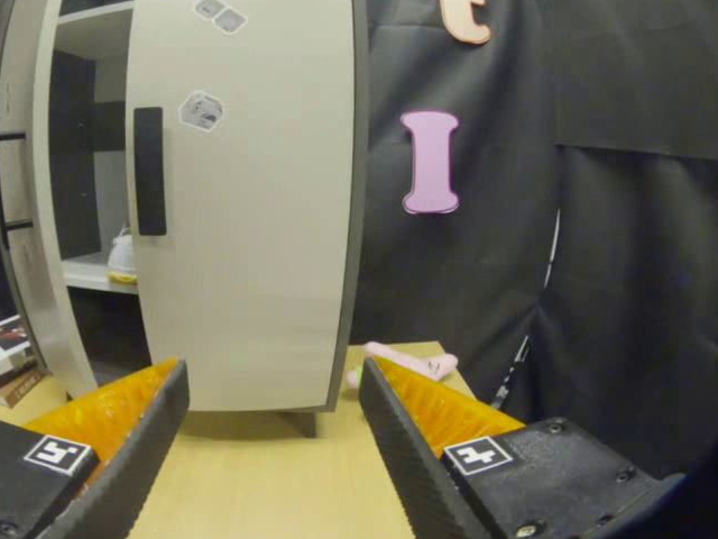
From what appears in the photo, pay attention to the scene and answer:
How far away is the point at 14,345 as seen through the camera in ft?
1.53

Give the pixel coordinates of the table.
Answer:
(266, 500)

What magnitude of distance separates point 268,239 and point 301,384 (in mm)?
248

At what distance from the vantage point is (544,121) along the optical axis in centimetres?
89.0

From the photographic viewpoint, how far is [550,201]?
993 mm

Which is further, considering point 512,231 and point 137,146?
point 512,231

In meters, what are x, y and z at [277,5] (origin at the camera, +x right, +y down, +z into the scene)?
(-0.065, -0.315, 0.276)

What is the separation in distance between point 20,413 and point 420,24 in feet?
4.71

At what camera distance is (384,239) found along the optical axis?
100.5 cm

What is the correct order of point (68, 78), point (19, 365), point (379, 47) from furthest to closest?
point (379, 47), point (19, 365), point (68, 78)

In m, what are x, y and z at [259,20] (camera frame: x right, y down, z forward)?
(-0.086, -0.291, 0.279)

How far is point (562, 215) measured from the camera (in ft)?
3.22

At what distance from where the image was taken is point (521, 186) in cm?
97.6

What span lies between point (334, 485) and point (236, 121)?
598mm

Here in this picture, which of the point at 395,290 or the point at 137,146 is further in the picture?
the point at 395,290

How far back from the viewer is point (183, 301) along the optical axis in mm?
379

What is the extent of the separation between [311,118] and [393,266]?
2.396 feet

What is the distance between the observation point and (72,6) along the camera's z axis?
300 millimetres

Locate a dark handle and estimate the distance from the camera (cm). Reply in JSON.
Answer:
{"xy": [147, 171], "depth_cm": 28.7}
